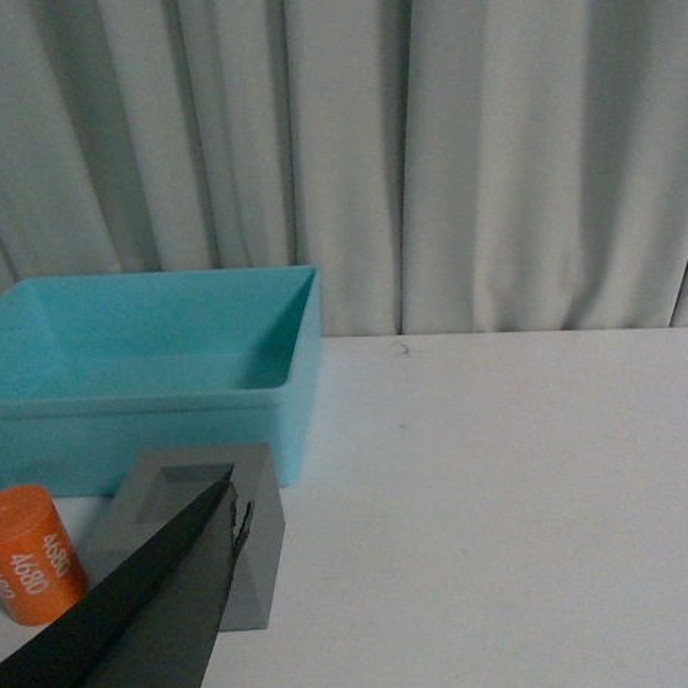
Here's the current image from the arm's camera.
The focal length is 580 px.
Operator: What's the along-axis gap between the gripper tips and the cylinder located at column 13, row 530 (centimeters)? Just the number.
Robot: 16.1
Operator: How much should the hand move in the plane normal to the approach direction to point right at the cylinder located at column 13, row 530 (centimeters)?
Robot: left by 23.4 and down by 18.6
